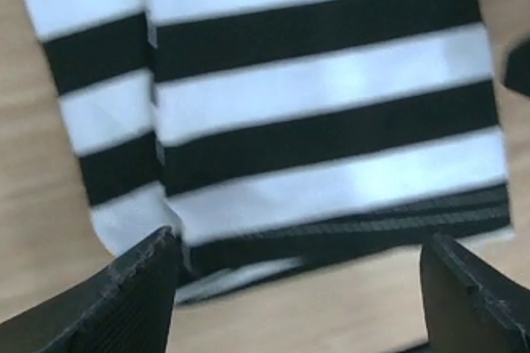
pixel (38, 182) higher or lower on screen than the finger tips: higher
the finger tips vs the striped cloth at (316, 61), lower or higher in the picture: lower
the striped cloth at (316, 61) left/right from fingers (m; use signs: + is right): 0.004
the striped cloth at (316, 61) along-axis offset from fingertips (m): 0.089
